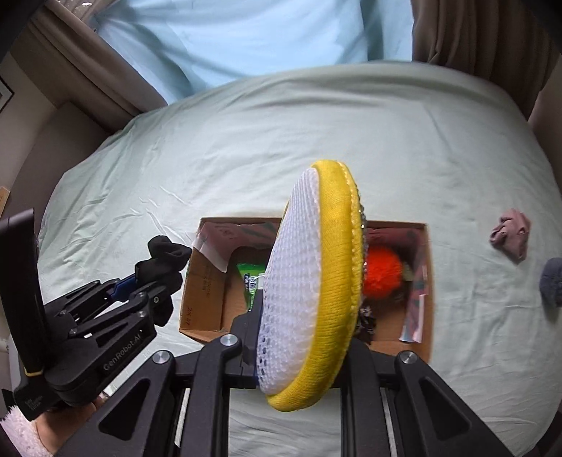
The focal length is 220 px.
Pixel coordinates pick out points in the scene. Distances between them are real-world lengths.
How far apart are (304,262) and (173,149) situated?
667mm

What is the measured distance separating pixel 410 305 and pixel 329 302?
26.7 centimetres

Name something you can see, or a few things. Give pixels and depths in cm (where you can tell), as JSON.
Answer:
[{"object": "pink cloth", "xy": [510, 238]}, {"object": "green packet", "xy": [251, 280], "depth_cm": 31.9}, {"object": "grey fuzzy ball", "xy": [554, 276]}, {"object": "sock", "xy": [163, 258]}]

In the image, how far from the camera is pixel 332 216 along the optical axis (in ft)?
0.198

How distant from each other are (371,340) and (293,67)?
95.3 cm

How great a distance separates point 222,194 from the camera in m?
0.453

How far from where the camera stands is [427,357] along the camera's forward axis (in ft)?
0.528

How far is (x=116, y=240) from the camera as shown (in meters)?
0.523

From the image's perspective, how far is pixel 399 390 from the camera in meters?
0.053

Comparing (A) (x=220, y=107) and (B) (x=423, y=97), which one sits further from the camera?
(A) (x=220, y=107)

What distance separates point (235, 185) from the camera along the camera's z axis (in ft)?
1.481

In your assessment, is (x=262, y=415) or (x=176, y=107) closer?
(x=262, y=415)

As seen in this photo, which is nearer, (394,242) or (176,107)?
(394,242)

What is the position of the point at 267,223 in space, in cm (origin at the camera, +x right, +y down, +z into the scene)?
(-1.8, -0.6, 29.4)

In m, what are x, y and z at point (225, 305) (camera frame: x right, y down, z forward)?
(-0.093, 0.128, 0.348)

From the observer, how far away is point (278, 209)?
1.306ft

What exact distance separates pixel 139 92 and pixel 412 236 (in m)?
1.151

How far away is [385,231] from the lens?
25.1cm
